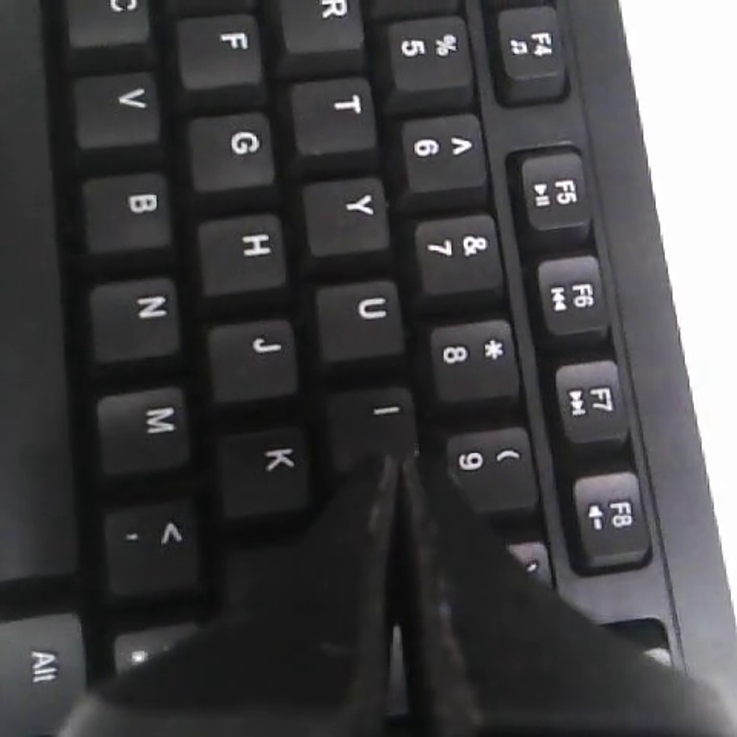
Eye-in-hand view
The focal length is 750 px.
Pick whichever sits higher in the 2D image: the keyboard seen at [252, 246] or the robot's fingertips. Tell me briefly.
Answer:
The keyboard seen at [252, 246] is higher in the 2D image.
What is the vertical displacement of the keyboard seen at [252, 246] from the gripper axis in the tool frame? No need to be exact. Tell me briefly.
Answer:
Should be 4 centimeters up.
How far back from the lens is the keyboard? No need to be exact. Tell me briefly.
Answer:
Close to 13 centimeters.
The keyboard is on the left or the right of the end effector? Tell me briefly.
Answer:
The keyboard? left.
